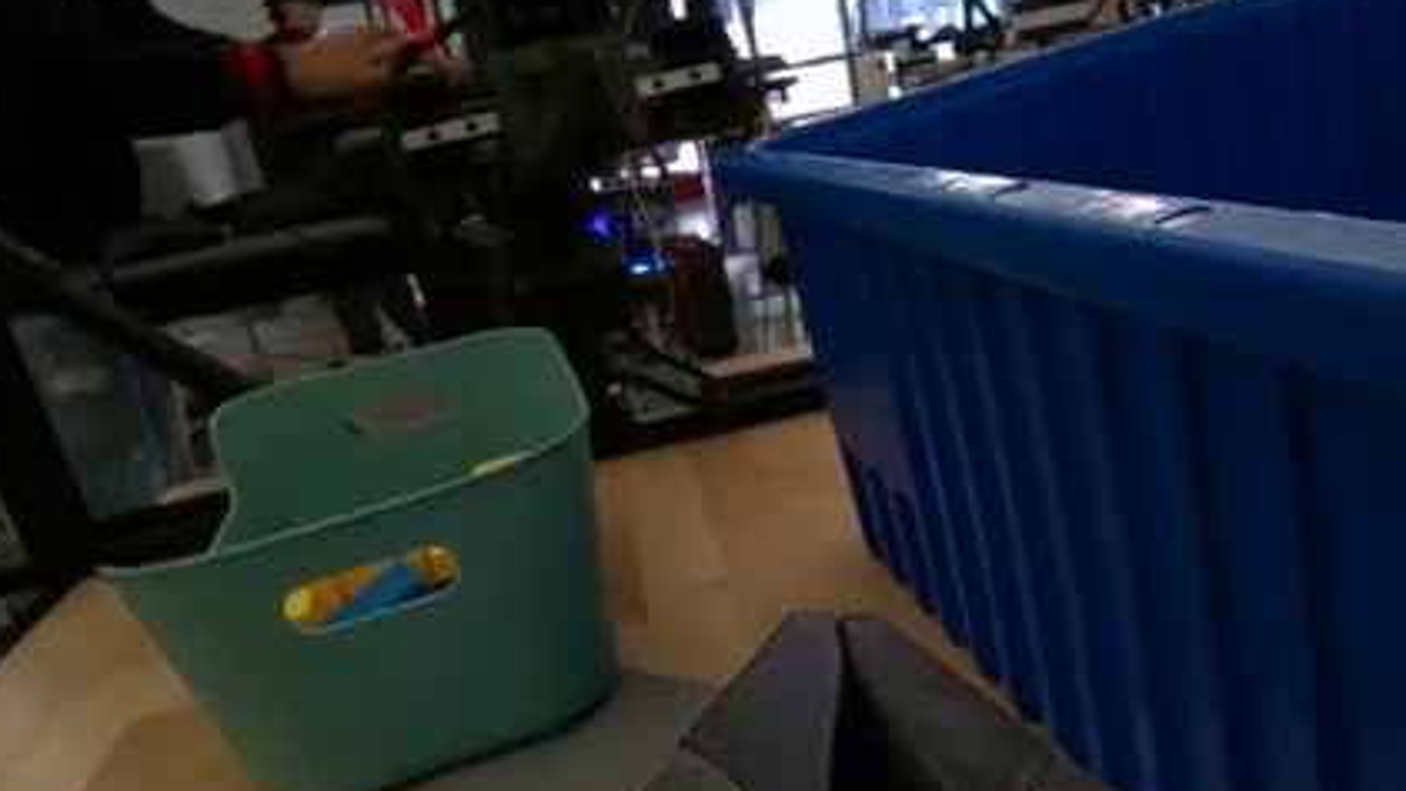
For my lab report, what is the width of the bin at <382, 695>, in m?
~0.160 m
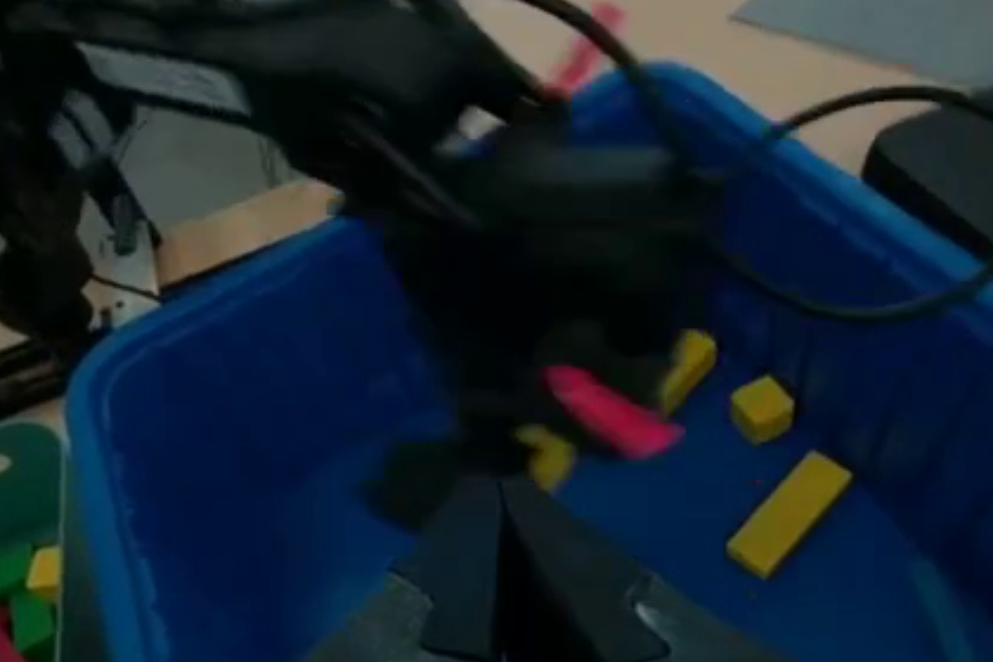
For my lab report, what is the width of the small yellow block at <760, 400>, in m?
~0.038 m
